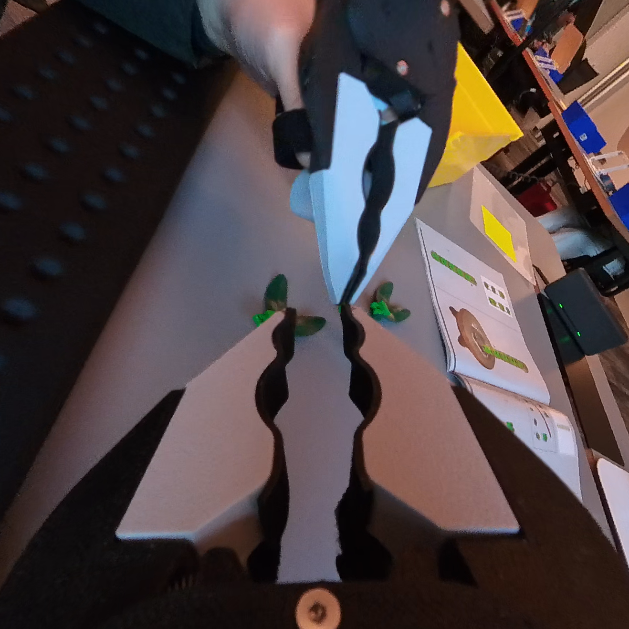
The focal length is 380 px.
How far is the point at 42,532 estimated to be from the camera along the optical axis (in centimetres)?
6.2

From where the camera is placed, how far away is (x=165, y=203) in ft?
0.723

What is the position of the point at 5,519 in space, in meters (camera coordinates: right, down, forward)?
(-0.103, 0.069, 0.126)

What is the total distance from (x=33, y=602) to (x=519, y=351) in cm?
48.0

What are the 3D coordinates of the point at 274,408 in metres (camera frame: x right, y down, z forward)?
(-0.011, 0.027, 0.106)

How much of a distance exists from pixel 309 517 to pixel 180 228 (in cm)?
17.7

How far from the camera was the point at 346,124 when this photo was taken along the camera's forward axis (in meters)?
0.181

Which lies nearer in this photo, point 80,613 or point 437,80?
point 80,613

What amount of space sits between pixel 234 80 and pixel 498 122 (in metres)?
0.370

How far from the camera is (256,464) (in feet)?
0.242

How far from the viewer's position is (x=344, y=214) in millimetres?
186

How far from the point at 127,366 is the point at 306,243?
167mm

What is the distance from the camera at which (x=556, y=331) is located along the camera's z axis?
563 mm

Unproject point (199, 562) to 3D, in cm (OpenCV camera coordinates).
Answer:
(-1.9, 4.1, 6.1)

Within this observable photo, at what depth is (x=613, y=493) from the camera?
0.412m

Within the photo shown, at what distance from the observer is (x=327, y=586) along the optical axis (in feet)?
0.164

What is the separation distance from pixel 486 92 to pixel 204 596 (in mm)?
632

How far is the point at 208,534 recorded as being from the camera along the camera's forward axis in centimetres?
6.1

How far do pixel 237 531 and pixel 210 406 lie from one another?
3.1cm

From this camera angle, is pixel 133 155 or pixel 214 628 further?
pixel 133 155
